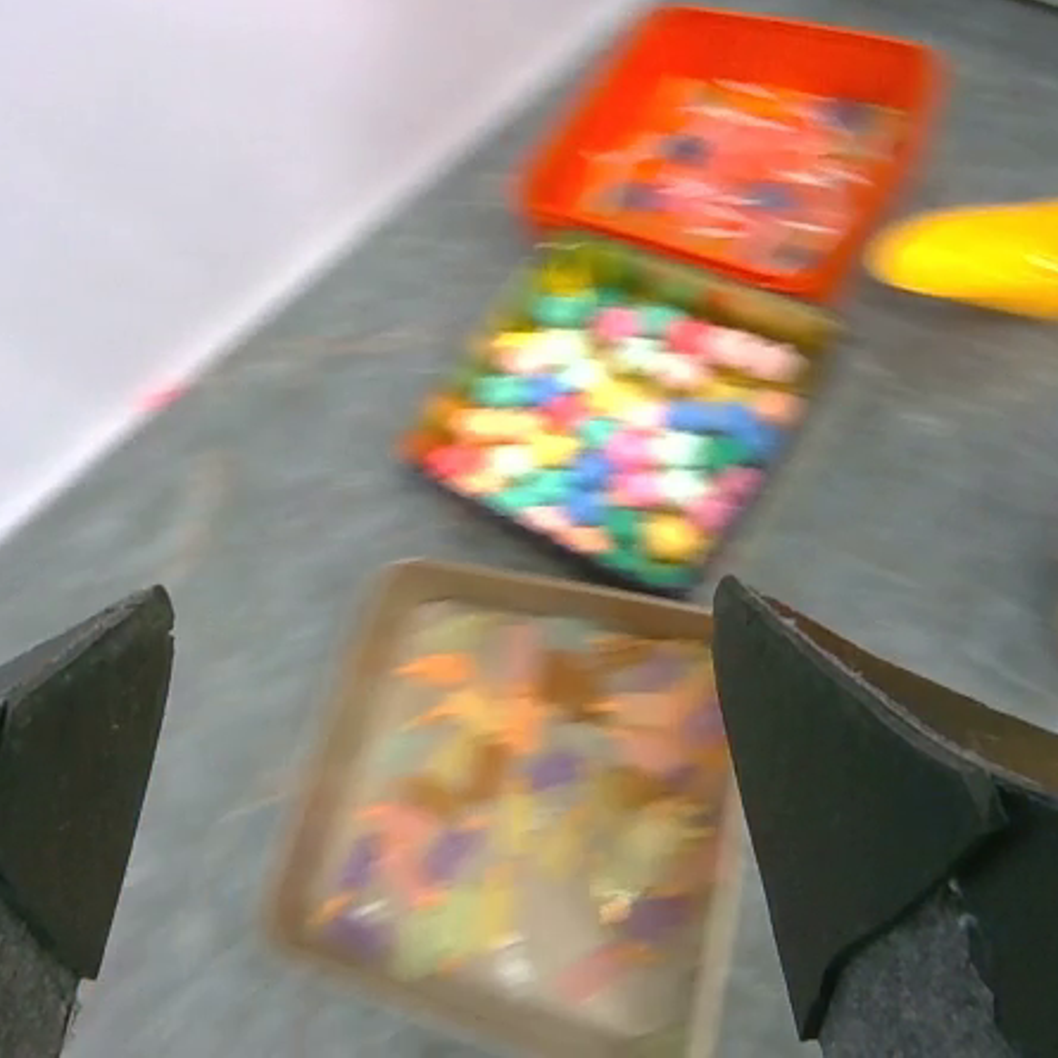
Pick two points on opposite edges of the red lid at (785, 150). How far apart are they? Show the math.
Real span ≈ 19.5 cm
Opposite edges: (581, 96), (900, 181)
Span in the image = √((900 - 581)² + (181 - 96)²) = 330 px
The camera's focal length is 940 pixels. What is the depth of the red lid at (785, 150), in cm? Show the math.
Depth = focal length · real span / span in the image = 940 · 19.5 / 330 = 55.5 cm
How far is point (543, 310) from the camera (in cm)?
55.7
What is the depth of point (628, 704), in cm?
44.5
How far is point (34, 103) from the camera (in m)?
0.474
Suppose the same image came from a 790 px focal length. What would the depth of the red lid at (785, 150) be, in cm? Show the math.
Depth = focal length · real span / span in the image = 790 · 19.5 / 330 = 46.7 cm
